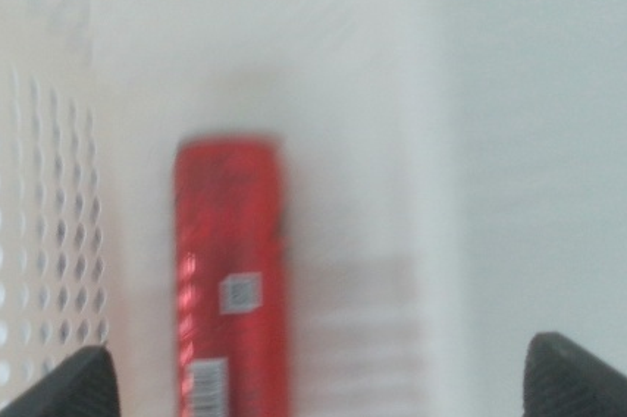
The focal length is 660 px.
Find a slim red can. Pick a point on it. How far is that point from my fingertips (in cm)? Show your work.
Where the fingertips would meet: pixel (327, 381), depth ≈ 11.9 cm
Slim red can: pixel (232, 297), depth ≈ 26.9 cm
Ahead = object depth − fingertip depth = 26.9 − 11.9 = 15.0 cm
Right of the fingertips ≈ -3.4 cm
Down from the fingertips ≈ 0.2 cm
Distance = √(ahead² + right² + down²) = √(15.0² + (-3.4)² + 0.2²) = 15.4 cm
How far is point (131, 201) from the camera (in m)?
0.35
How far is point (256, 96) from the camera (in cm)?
34.5
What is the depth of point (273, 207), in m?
0.28
